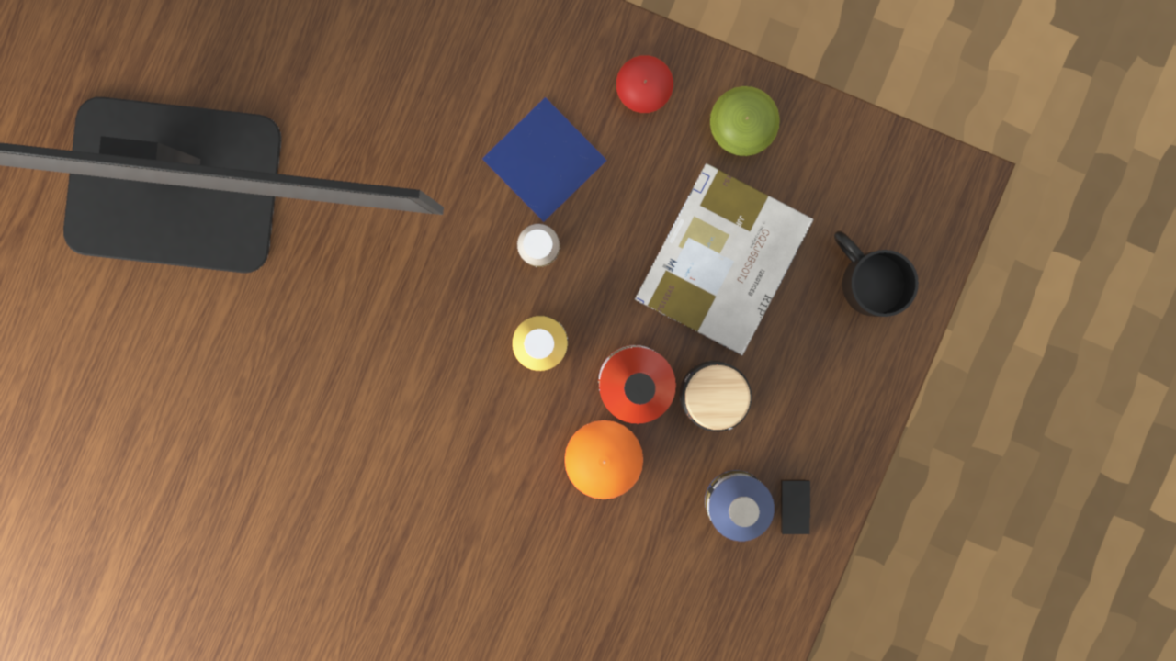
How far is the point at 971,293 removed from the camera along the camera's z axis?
345.8 cm

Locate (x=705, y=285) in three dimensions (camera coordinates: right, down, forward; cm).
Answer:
(12.4, -4.7, 270.6)

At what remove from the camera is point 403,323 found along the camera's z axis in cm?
273.3

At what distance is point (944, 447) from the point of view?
11.349 feet

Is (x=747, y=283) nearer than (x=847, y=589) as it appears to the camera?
Yes

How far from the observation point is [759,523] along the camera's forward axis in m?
2.615

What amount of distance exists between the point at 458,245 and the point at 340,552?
35.2cm

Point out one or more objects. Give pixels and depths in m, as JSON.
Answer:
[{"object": "monitor", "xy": [181, 210], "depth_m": 2.722}, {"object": "bottle", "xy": [637, 384], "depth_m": 2.432}]

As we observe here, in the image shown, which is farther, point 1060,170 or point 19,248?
point 1060,170

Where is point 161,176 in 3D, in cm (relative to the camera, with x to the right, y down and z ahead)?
(-39.6, -14.3, 237.2)

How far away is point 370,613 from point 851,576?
0.934 metres

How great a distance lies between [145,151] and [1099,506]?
1.558 meters

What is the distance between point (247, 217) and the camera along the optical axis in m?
2.722

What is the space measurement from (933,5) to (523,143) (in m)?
0.933

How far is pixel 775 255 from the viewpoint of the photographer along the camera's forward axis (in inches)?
106.52

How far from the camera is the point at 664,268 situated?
2.706 metres

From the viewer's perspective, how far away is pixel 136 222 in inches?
107.18

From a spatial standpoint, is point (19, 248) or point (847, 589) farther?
point (847, 589)
